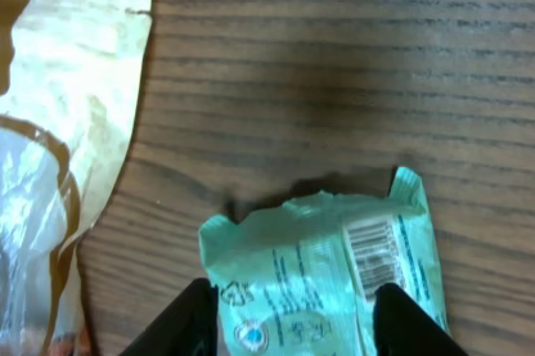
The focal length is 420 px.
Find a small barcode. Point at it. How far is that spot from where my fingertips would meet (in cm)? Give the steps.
Where the fingertips would meet: pixel (305, 302), depth ≈ 9.5 cm
Small barcode: pixel (371, 239), depth ≈ 12.1 cm
Forward = object depth − fingertip depth = 12.1 − 9.5 = 2.6 cm
Right of the fingertips ≈ 1.9 cm
Down from the fingertips ≈ -0.9 cm
Total distance = √(forward² + right² + down²) = √(2.6² + 1.9² + (-0.9)²) = 3.3 cm
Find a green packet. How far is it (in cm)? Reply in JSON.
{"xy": [300, 262], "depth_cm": 12.0}
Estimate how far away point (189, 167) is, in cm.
15.9
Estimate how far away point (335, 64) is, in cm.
14.6
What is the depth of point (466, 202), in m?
0.147
